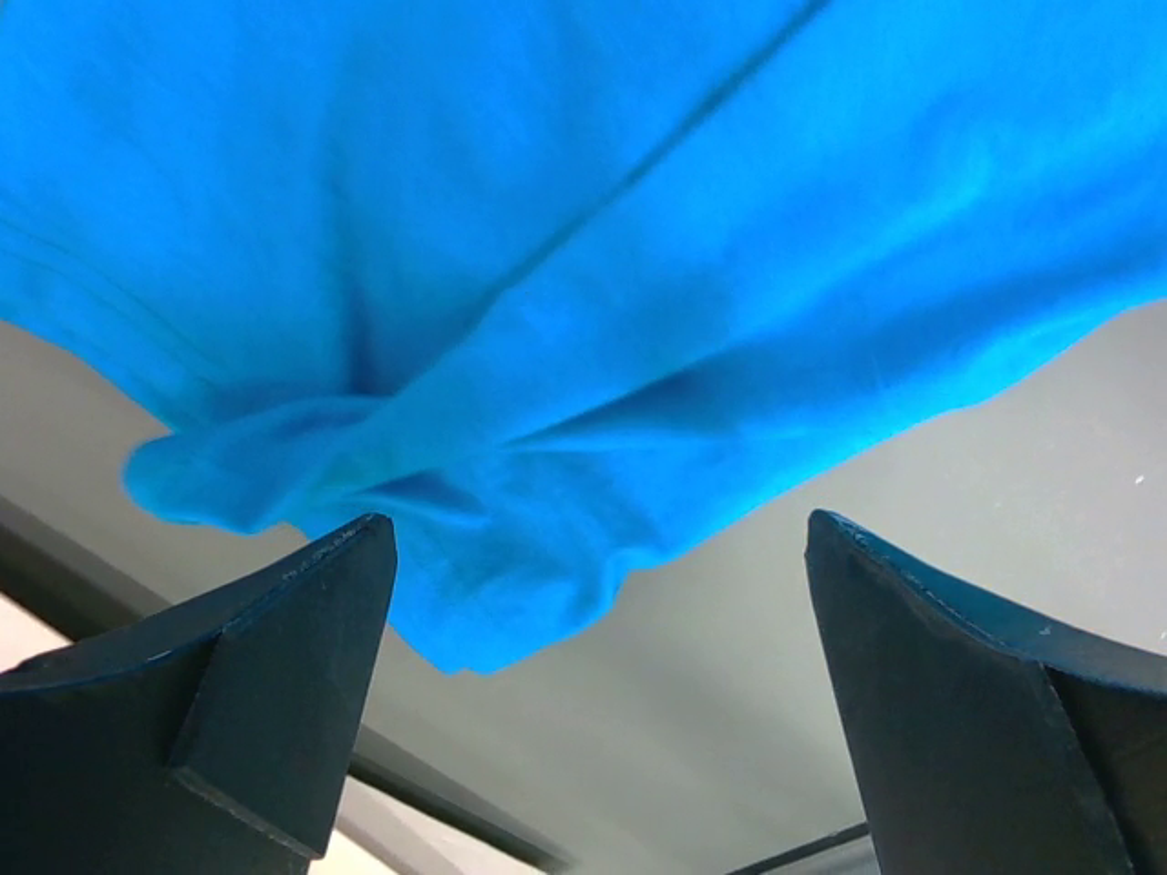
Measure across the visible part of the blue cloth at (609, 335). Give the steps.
Real size ≈ 24.7 cm
Endpoints: (39, 335), (1082, 335)
Size in the image = 1082 - 39 = 1043 px
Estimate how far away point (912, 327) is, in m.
0.154
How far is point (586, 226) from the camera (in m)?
0.146
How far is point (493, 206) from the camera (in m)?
0.151
